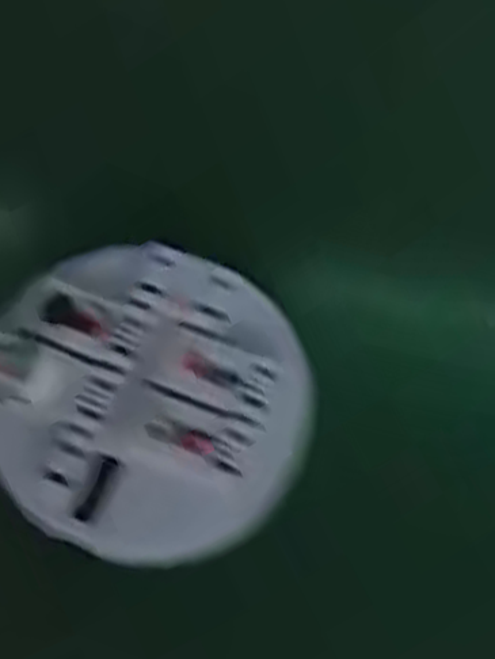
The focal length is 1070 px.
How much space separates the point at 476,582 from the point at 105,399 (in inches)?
13.45

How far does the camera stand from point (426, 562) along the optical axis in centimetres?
59.5

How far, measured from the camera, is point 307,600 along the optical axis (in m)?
0.579

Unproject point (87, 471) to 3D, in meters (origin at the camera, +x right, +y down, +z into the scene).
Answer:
(-0.049, 0.043, 0.324)

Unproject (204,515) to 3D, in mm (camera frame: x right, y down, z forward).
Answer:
(-13, 57, 327)

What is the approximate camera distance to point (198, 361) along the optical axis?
13.33 inches

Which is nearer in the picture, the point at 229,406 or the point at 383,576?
the point at 229,406

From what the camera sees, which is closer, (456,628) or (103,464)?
(103,464)

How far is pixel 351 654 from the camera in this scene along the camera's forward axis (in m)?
0.590

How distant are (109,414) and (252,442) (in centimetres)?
4.6

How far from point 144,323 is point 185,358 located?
0.77 inches

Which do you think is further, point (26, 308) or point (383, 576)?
point (383, 576)

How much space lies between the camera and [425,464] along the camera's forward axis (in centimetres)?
58.6

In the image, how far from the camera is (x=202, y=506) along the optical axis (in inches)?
12.86

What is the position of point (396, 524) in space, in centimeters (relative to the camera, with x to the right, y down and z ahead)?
(8.1, 10.6, 58.8)

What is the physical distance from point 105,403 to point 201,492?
0.041 metres

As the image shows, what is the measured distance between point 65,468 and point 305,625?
0.301 m

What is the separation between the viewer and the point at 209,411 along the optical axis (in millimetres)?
332

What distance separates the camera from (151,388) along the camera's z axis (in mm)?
336

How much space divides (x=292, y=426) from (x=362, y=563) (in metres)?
0.270

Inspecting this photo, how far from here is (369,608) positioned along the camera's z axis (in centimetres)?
58.9
